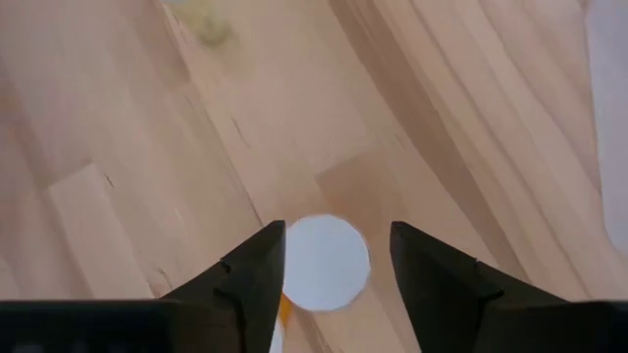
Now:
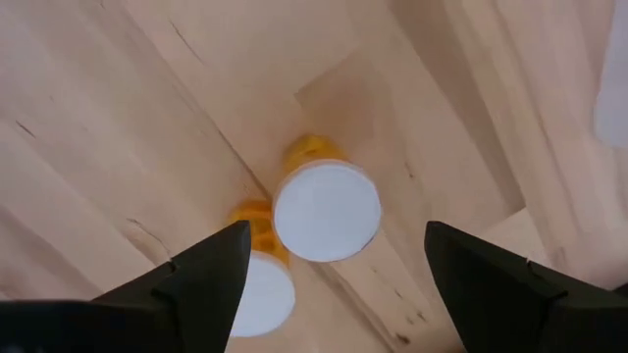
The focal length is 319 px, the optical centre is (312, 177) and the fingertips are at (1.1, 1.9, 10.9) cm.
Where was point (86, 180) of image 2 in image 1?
[137, 229]
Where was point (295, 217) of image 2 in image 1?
[303, 265]
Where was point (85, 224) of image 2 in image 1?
[121, 267]
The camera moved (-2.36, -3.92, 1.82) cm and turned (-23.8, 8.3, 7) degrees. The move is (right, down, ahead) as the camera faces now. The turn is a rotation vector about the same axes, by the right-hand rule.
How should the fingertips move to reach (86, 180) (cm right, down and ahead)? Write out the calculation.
Same point in image 1: (137, 229)
Lens distortion: small
Without the rotation = (137, 229) rotated by (23.8, -8.3, -7) degrees = (70, 120)
Disparity in y = 120 − 180 = -60 px
Pixels from centre = 120 − 177 = -57 px
Depth = (focal length × move down − pixels from centre × move ahead) ÷ disparity = (319 × (-3.92) − (-57) × 1.82) ÷ (-60) = (-1250.48 − (-103.74)) ÷ (-60) = -1146.74 ÷ (-60) = 19.1 cm
Right of the camera = (x − centre x) × depth ÷ focal length = (86 − 312) × 19.1 ÷ 319 = -13.5 cm
Down from the camera = (y − centre y) × depth ÷ focal length = (180 − 177) × 19.1 ÷ 319 = 0.2 cm
Offset = (right, down, depth) − fingertips = (-13.5, 0.2, 19.1) − (1.1, 1.9, 10.9) = (-14.6, -1.7, 8.2) cm
Would the fingertips close on that exact spot? no
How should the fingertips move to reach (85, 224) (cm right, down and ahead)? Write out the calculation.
Same point in image 1: (121, 267)
Lens distortion: small
Without the rotation = (121, 267) rotated by (23.8, -8.3, -7) degrees = (68, 161)
Disparity in y = 161 − 224 = -63 px
Pixels from centre = 161 − 177 = -16 px
Depth = (focal length × move down − pixels from centre × move ahead) ÷ disparity = (319 × (-3.92) − (-16) × 1.82) ÷ (-63) = (-1250.48 − (-29.12)) ÷ (-63) = -1221.36 ÷ (-63) = 19.4 cm
Right of the camera = (x − centre x) × depth ÷ focal length = (85 − 312) × 19.4 ÷ 319 = -13.8 cm
Down from the camera = (y − centre y) × depth ÷ focal length = (224 − 177) × 19.4 ÷ 319 = 2.9 cm
Offset = (right, down, depth) − fingertips = (-13.8, 2.9, 19.4) − (1.1, 1.9, 10.9) = (-14.9, 1.0, 8.5) cm
Would the fingertips close on that exact spot? no
